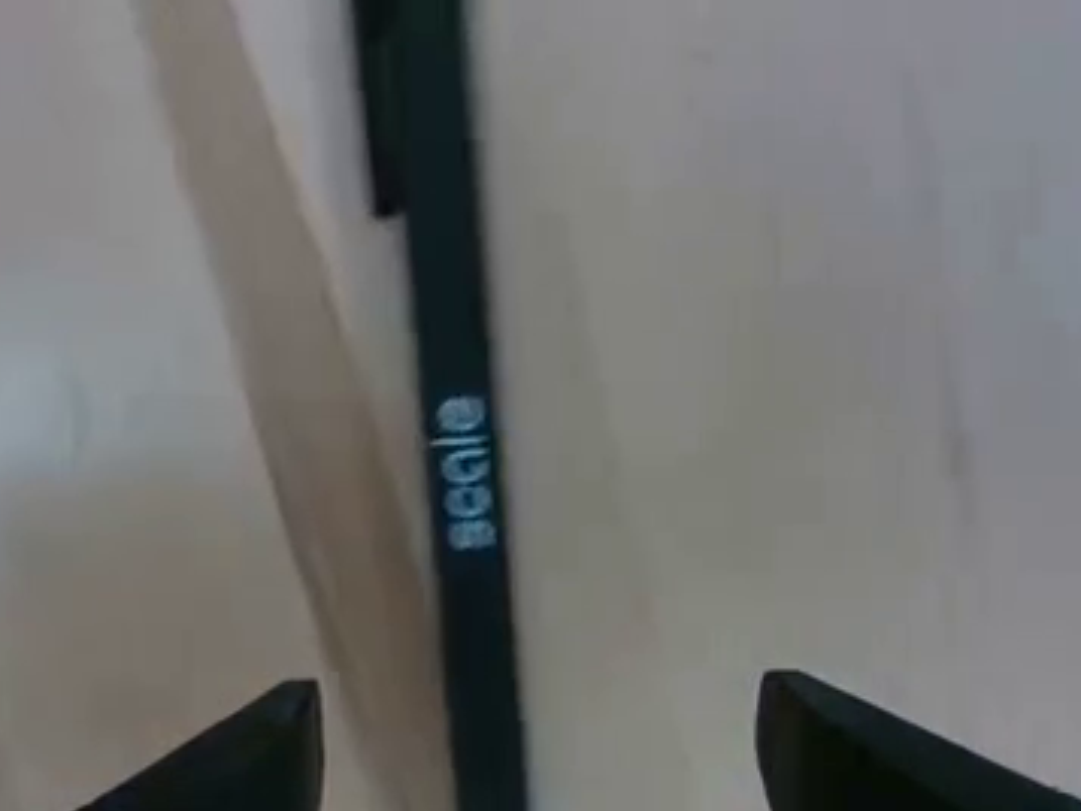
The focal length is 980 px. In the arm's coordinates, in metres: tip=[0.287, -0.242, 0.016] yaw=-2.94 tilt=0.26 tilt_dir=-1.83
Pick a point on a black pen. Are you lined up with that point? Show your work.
Black pen: pixel (461, 491)
Where the gripper would land: (509, 682)
Gap right in the picture: about -0.007 m
Gap up in the picture: about 0.025 m
Picture right, in the arm's axes = (cos(yaw), sin(yaw)) = (cos(-2.94), sin(-2.94)) = (-0.980, -0.200)
Picture up, in the arm's axes = (-sin(yaw), cos(yaw)) = (0.200, -0.980)
Move = gap right * picture right + gap up * picture up = -0.007 * (-0.980, -0.200) + 0.025 * (0.200, -0.980) = (0.012, -0.023) m
Target = tip + move = (0.287, -0.242) + (0.012, -0.023) = (0.299, -0.265) m
Distance to move = sqrt(0.012^2 + (-0.023)^2) = 0.026 m
Lined up (within 0.02 m)? 0.026 >= 0.02, so no
